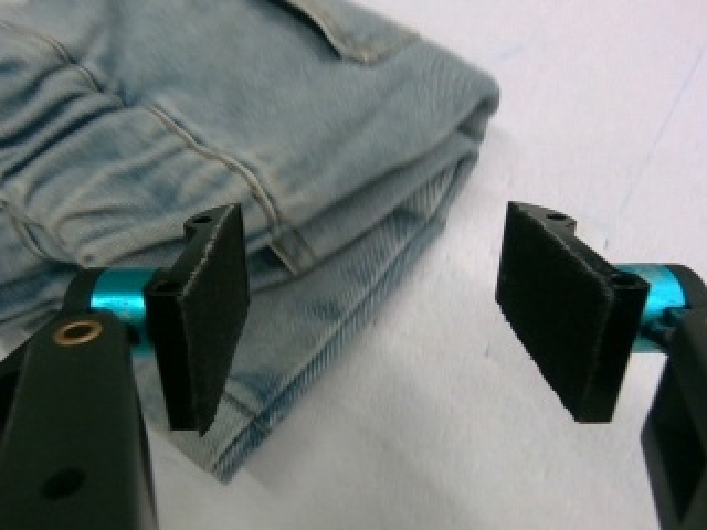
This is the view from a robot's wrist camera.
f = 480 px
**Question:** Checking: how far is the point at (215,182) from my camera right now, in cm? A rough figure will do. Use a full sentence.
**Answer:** Along the camera's viewing axis, the point at (215,182) is 15 cm out.

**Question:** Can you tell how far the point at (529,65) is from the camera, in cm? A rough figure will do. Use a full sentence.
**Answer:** The point at (529,65) lies at roughly 24 cm from the camera.

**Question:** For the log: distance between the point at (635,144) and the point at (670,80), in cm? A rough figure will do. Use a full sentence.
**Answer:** The distance of the point at (635,144) from the point at (670,80) is about 5 cm.

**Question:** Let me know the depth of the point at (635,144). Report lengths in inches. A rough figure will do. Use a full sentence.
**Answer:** Relative to the camera, the point at (635,144) sits at a depth of 8 in.

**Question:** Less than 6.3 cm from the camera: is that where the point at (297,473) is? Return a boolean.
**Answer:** false

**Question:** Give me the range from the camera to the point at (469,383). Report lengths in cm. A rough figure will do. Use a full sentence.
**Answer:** The distance between the lens and the point at (469,383) is 16 cm.

